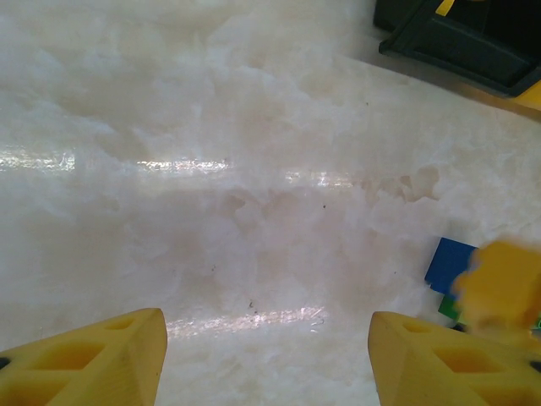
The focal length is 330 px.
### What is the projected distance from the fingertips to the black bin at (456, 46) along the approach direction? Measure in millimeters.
About 145 millimeters.

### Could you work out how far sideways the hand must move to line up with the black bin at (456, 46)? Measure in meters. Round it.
About 0.11 meters to the right.

